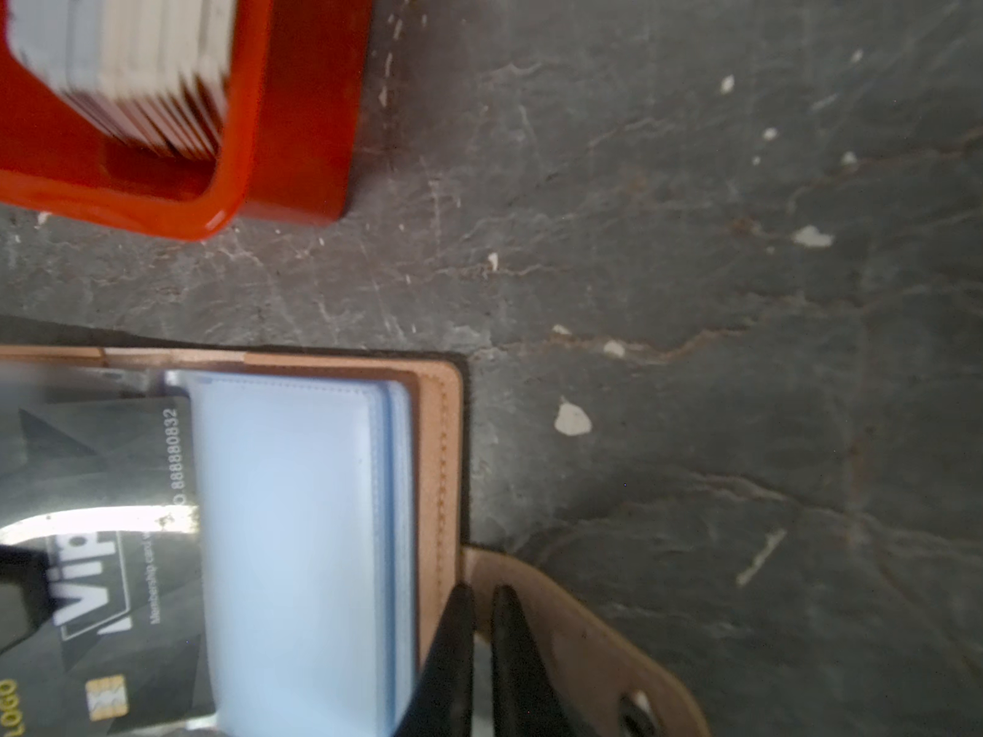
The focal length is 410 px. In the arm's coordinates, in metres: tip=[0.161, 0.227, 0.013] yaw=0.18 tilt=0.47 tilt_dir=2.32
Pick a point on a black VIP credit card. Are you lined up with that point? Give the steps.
Black VIP credit card: pixel (69, 479)
Where the gripper would land: (482, 598)
Error right in the picture ~ -0.107 m
Error up in the picture ~ 0.023 m
Picture right, in the arm's axes = (cos(yaw), sin(yaw)) = (cos(0.18), sin(0.18)) = (0.984, 0.179)
Picture up, in the arm's axes = (-sin(yaw), cos(yaw)) = (-0.179, 0.984)
Move = error right * picture right + error up * picture up = -0.107 * (0.984, 0.179) + 0.023 * (-0.179, 0.984) = (-0.109, 0.003) m
Goal = tip + move = (0.161, 0.227) + (-0.109, 0.003) = (0.052, 0.230) m
Length of the move = sqrt((-0.109)**2 + 0.003**2) = 0.109 m
Lined up (within 0.02 m)? 0.109 >= 0.02, so no
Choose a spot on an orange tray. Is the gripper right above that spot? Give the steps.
Orange tray: pixel (7, 121)
Where the gripper would land: (482, 598)
Error right in the picture ~ -0.109 m
Error up in the picture ~ 0.105 m
Picture right, in the arm's axes = (cos(yaw), sin(yaw)) = (cos(0.18), sin(0.18)) = (0.984, 0.179)
Picture up, in the arm's axes = (-sin(yaw), cos(yaw)) = (-0.179, 0.984)
Move = error right * picture right + error up * picture up = -0.109 * (0.984, 0.179) + 0.105 * (-0.179, 0.984) = (-0.126, 0.084) m
Goal = tip + move = (0.161, 0.227) + (-0.126, 0.084) = (0.035, 0.311) m
Length of the move = sqrt((-0.126)**2 + 0.084**2) = 0.151 m
Lined up (within 0.02 m)? 0.151 >= 0.02, so no
